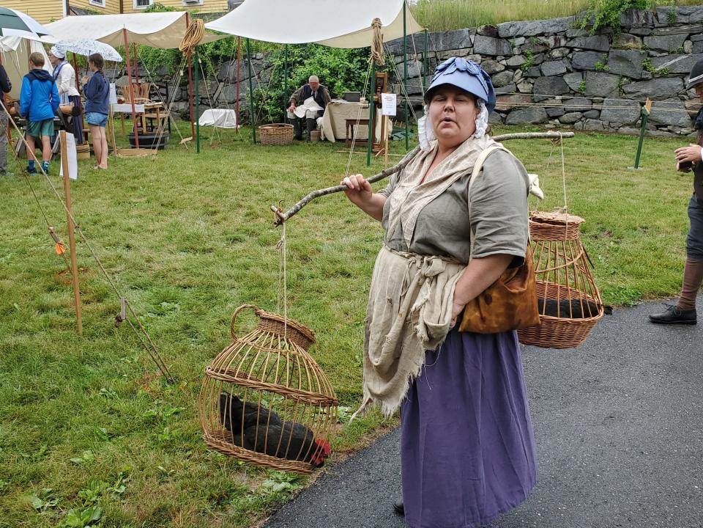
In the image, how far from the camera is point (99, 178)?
8680 mm

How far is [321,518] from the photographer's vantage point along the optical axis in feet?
8.27

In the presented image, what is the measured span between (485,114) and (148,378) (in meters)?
2.49

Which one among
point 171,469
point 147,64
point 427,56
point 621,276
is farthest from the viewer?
point 147,64

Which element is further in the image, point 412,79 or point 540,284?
point 412,79

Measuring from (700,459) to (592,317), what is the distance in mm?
988

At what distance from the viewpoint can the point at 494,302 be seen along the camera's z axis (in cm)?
195

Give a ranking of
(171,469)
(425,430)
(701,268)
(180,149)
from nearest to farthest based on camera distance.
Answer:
(425,430), (171,469), (701,268), (180,149)

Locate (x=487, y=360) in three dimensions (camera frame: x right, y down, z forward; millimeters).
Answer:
(470, 333, 2072)

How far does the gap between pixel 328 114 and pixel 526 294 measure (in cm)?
1093

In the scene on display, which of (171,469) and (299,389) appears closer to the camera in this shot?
(299,389)

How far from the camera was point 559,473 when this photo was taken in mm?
2812

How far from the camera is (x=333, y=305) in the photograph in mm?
4562

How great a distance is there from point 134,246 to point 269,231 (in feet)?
4.42

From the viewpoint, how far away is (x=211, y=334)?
159 inches

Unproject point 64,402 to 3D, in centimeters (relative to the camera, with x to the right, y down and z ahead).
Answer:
(-154, 75, 321)

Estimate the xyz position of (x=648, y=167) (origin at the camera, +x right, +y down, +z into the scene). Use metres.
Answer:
(4.72, -1.53, 9.51)

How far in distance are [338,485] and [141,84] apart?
14411 millimetres

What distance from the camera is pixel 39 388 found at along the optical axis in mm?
3359

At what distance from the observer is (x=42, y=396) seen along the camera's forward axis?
3287 mm

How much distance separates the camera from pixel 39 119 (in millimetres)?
8828

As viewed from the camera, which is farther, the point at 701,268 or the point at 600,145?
the point at 600,145

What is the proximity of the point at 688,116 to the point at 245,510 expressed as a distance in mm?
12705
